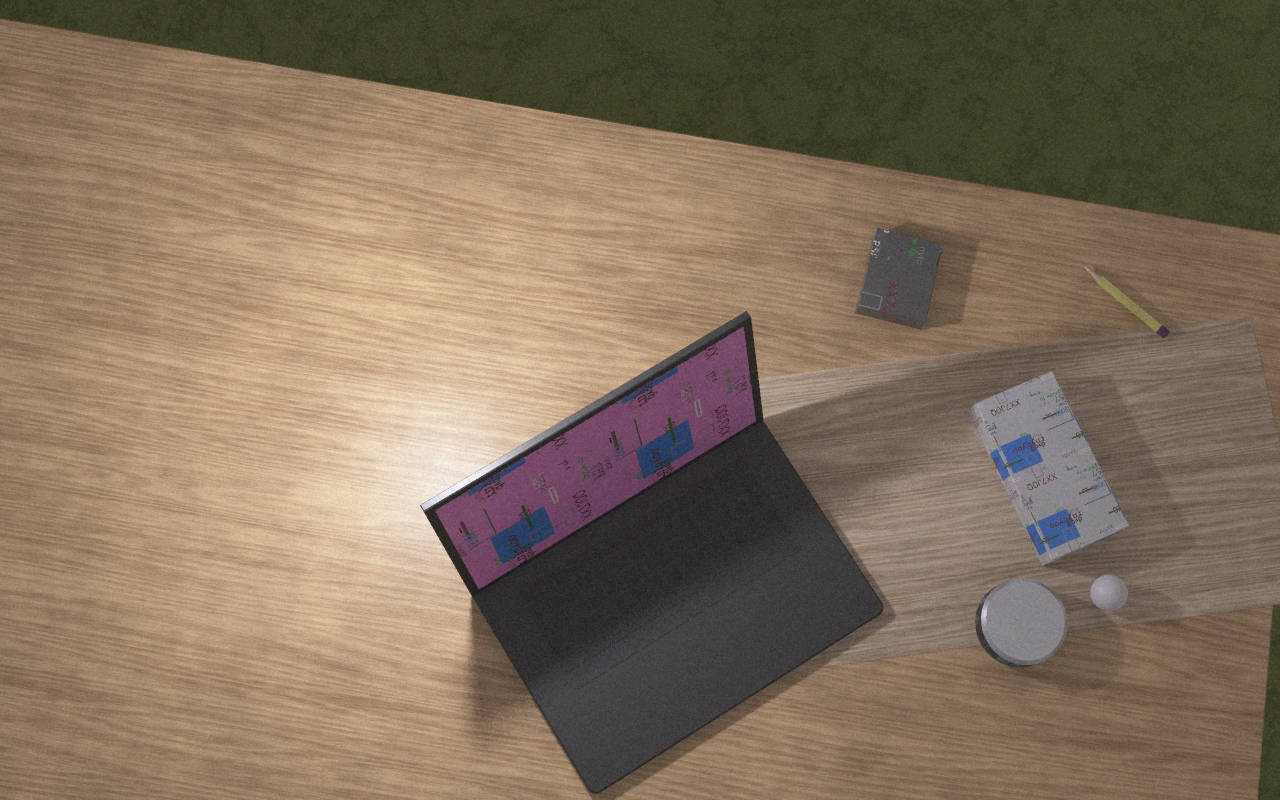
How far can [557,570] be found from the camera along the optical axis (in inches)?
66.44

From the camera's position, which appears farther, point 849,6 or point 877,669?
point 849,6

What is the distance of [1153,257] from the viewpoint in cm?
179.9

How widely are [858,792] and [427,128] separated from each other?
0.811 metres

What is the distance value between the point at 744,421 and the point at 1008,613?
12.54 inches

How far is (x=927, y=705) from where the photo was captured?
1.681 meters

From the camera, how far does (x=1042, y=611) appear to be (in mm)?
1671

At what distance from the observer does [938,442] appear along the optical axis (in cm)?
174.4

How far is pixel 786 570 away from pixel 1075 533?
28.7 centimetres

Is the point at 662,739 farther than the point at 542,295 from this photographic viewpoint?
No

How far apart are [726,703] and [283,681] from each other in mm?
432

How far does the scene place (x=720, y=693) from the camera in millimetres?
1665

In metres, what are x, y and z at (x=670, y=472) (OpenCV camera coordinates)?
(0.030, 0.072, 1.706)

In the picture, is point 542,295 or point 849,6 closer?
point 542,295

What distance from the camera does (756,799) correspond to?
1655 millimetres

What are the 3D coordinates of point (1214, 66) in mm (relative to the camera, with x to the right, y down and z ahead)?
(855, -496, 2547)

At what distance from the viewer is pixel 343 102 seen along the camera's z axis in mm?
1812
